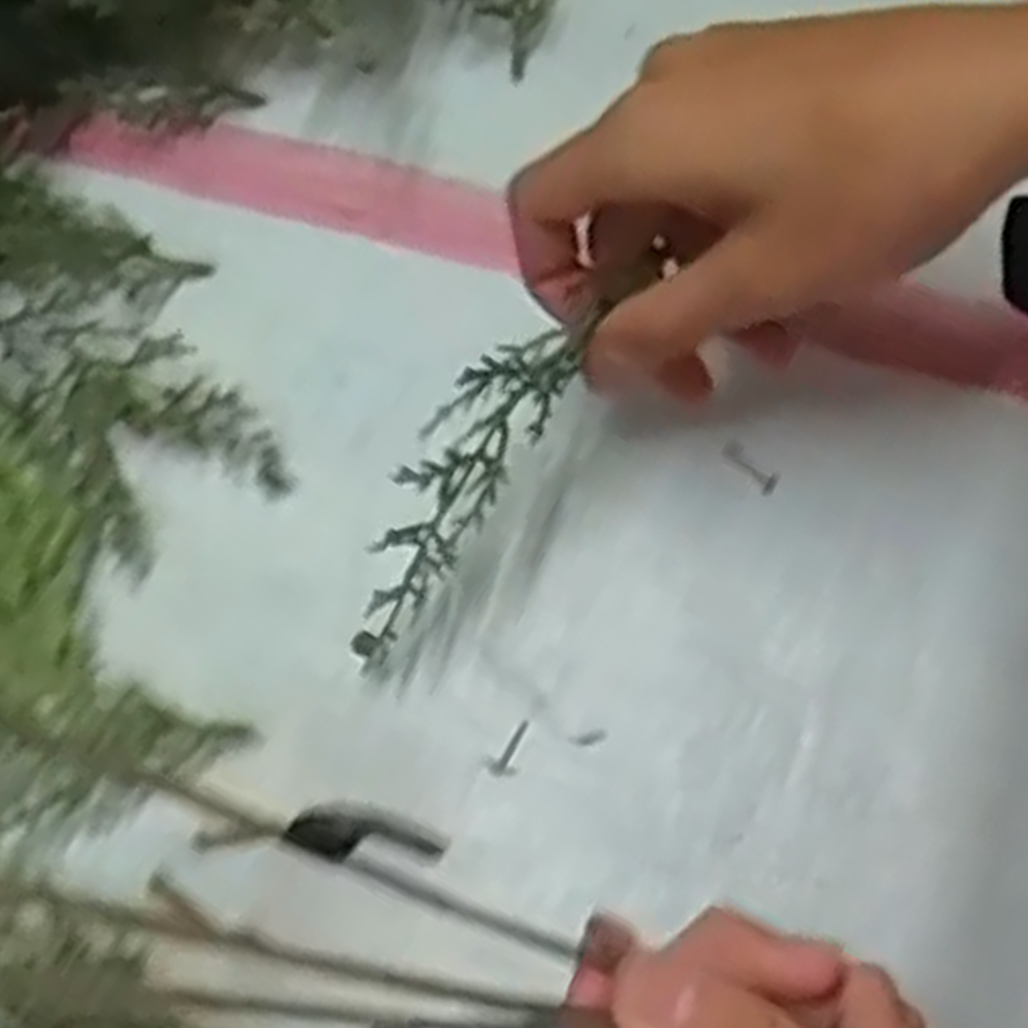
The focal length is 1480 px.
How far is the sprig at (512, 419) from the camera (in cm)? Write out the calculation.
Edges: (660, 243), (378, 676)
Actual span ≈ 14.1 cm
Apparent span = sqrt((660 - 378)^2 + (676 - 243)^2) = 517 px
Distance = focal length * actual span / apparent span = 1480 * 14.1 / 517 = 40.4 cm
